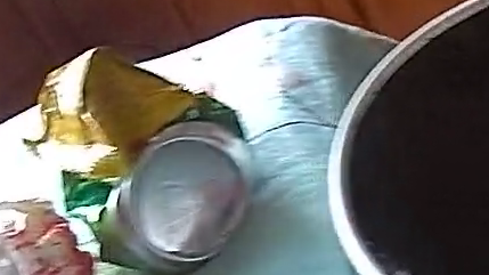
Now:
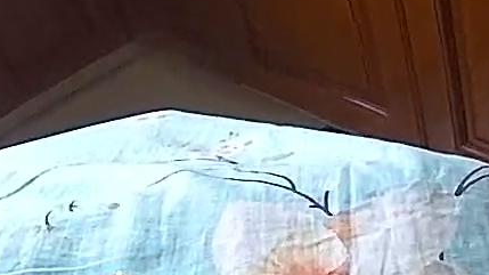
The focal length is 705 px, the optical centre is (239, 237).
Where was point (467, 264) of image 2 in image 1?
[283, 59]
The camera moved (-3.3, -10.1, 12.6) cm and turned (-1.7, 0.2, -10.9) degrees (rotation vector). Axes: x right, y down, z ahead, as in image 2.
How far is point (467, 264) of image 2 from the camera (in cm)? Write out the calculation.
In image 1: (283, 59)
Lens distortion: too large to triangulate
Depth ~ 21.5 cm
